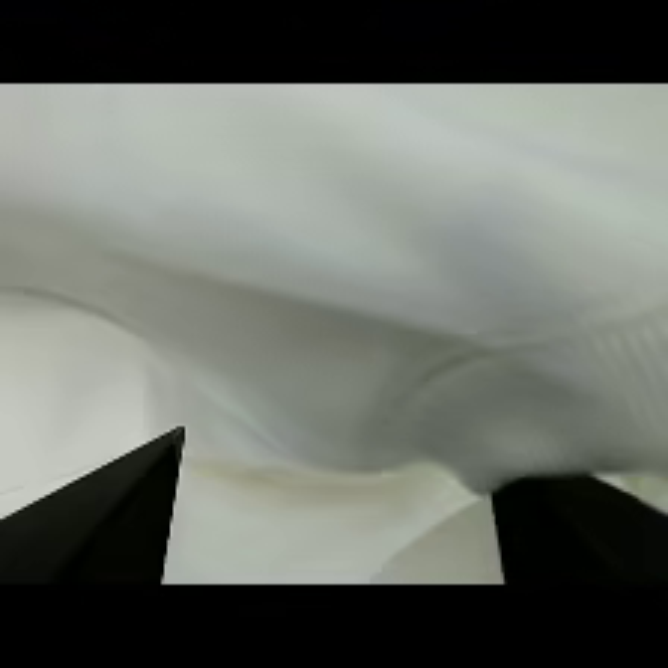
1. Looking at this photo, what's the depth of the surface at (46, 475)?
The z-distance from the camera to the surface at (46, 475) is 25.1 cm.
2. What is the depth value of the surface at (111, 401)?
Seen from the camera, the surface at (111, 401) lies at a depth of 25.6 cm.
3. In three-dimensional space, how far apart are the surface at (111, 401) and the surface at (266, 550)?
Taking depth into account, the surface at (111, 401) and the surface at (266, 550) are 8.0 cm apart.
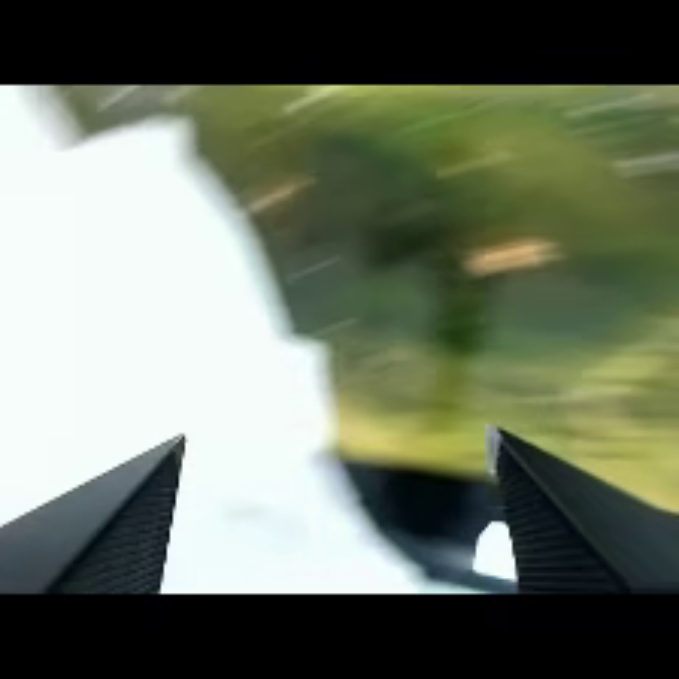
4. Looking at this photo, what's the depth of the surface at (95, 510)?
The z-distance from the camera to the surface at (95, 510) is 9.3 cm.
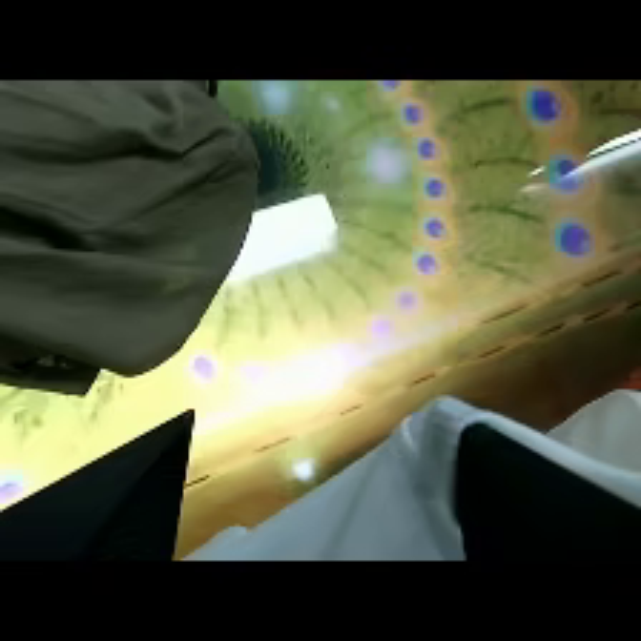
5. Looking at this photo, what's the depth of the surface at (201, 144)?
The z-distance from the camera to the surface at (201, 144) is 59.8 cm.
